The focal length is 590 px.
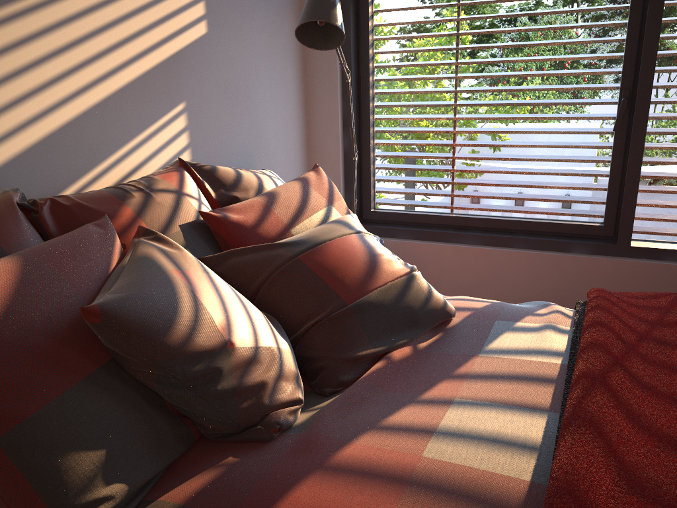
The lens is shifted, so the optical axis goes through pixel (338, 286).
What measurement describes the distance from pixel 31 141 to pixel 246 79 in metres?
1.22

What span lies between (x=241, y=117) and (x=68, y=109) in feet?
3.23

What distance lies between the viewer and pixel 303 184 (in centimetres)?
226

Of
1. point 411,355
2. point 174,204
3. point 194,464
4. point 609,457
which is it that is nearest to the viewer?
point 609,457

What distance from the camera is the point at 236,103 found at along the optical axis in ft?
8.81

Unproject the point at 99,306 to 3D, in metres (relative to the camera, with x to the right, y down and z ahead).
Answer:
(-0.46, 0.04, 1.14)

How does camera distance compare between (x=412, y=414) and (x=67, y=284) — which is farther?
(x=412, y=414)

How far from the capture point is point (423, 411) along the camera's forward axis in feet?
4.52

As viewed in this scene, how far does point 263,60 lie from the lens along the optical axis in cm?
285

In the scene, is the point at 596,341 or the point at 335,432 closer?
the point at 335,432

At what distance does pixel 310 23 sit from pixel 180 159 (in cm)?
77

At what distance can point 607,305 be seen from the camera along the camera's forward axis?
1790mm

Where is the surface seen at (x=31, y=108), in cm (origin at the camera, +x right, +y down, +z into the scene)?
(-92, -53, 175)

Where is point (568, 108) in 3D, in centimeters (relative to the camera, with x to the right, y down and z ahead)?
(115, -89, 292)

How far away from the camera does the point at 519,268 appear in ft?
10.2

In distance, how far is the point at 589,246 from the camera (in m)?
2.96

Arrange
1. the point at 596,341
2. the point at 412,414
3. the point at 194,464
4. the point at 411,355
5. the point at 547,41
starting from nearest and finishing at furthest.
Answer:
the point at 194,464 → the point at 412,414 → the point at 596,341 → the point at 411,355 → the point at 547,41

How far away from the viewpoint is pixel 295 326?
1671mm

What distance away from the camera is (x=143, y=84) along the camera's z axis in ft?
7.06

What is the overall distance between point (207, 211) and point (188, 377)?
91cm

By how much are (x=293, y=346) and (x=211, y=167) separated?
89 centimetres

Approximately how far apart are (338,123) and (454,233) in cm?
89

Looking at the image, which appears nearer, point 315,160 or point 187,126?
point 187,126
